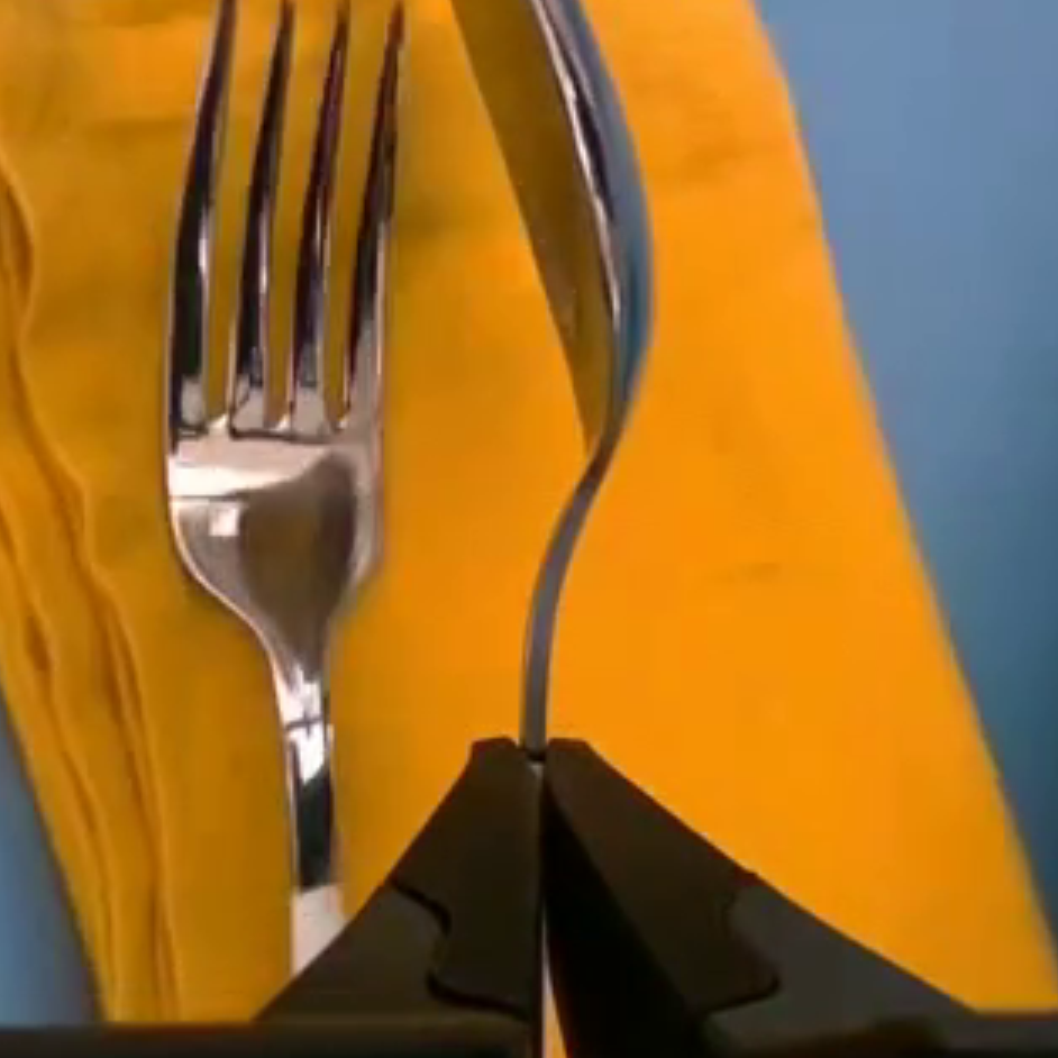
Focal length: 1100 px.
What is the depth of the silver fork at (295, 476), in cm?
12.1
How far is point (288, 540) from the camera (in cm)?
12.1
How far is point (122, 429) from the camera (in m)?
0.124
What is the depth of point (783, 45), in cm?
15.7
